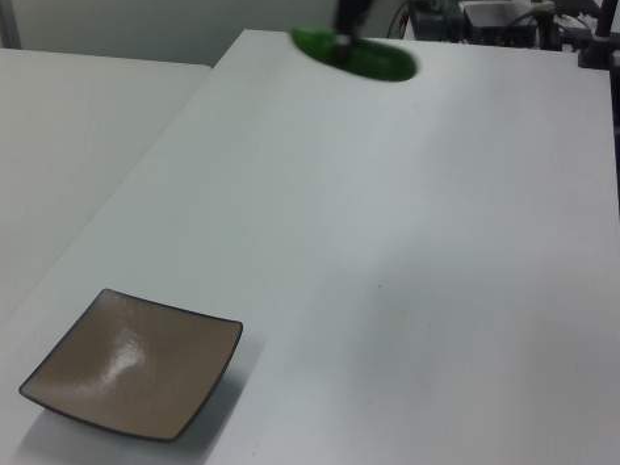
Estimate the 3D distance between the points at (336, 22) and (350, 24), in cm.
1.6
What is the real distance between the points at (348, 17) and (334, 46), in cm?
5.7
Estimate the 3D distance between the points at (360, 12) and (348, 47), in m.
0.045
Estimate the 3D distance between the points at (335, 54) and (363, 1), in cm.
6.9
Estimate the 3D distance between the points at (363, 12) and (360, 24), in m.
0.056
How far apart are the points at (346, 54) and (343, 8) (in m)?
0.068
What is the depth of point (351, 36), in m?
0.976
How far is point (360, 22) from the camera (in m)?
1.012
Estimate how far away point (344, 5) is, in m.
0.931
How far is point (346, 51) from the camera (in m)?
0.986
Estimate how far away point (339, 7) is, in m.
0.934
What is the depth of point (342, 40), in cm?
98.0
